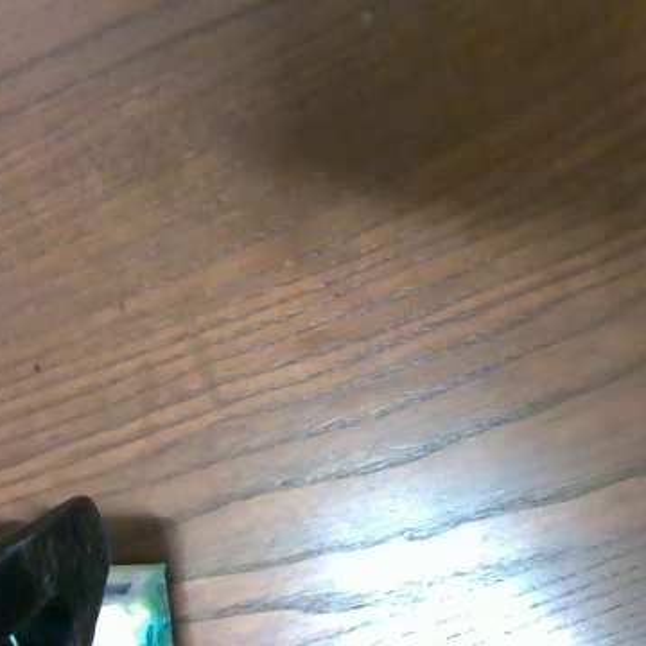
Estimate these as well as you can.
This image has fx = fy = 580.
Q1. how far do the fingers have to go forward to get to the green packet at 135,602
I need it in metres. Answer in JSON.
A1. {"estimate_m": 0.054}

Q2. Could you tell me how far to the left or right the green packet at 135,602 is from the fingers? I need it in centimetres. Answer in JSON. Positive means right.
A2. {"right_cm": -7.7}

